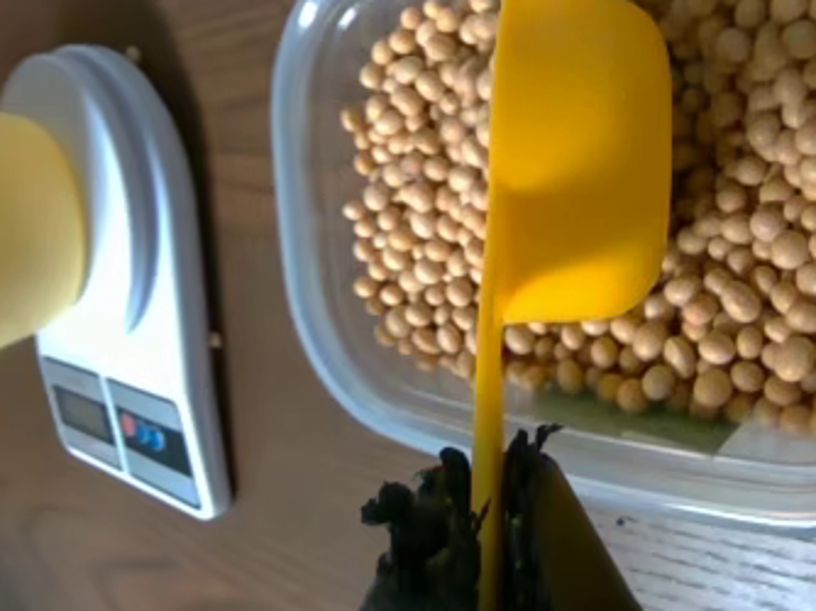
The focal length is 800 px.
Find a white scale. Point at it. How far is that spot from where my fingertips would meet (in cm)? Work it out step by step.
Where the fingertips would meet: at (467, 534), depth ≈ 9.5 cm
White scale: at (125, 345), depth ≈ 37.6 cm
Ahead = object depth − fingertip depth = 37.6 − 9.5 = 28.1 cm
Right of the fingertips ≈ -16.3 cm
Down from the fingertips ≈ 1.4 cm
Distance = √(ahead² + right² + down²) = √(28.1² + (-16.3)² + 1.4²) = 32.5 cm
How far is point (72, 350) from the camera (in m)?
0.416
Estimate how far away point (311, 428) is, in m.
0.330
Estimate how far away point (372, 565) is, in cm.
31.8
